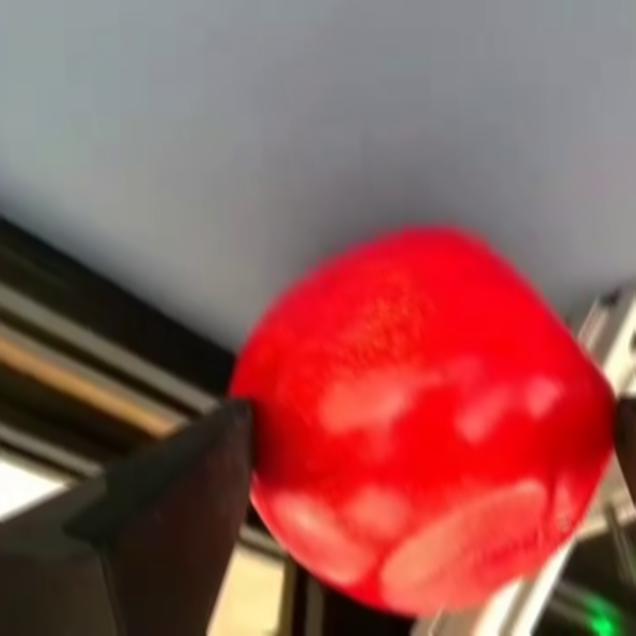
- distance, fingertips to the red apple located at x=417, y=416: 0.7 in
